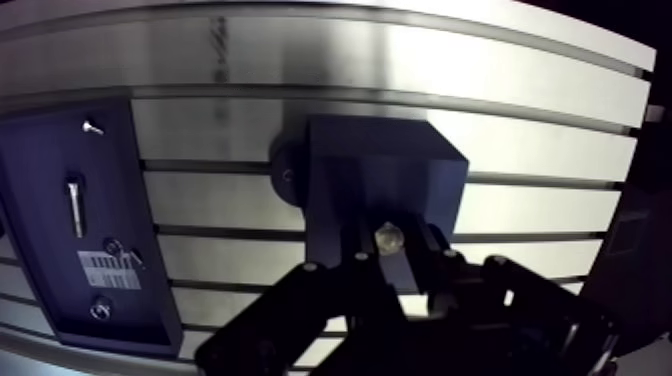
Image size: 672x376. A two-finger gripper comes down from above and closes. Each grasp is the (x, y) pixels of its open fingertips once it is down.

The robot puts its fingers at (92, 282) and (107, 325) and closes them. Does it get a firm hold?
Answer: No

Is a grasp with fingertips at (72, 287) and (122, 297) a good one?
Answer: No

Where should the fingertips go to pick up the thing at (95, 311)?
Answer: [[79, 301], [128, 309]]

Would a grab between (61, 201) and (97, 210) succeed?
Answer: Yes

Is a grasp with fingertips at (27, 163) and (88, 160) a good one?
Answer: No

